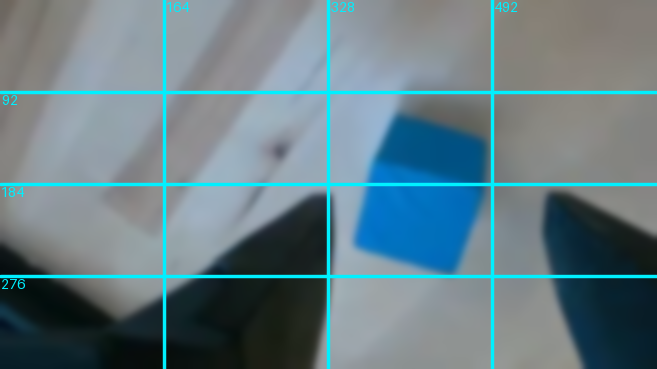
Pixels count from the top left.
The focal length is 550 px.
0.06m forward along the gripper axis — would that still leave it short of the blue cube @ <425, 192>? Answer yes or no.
No.
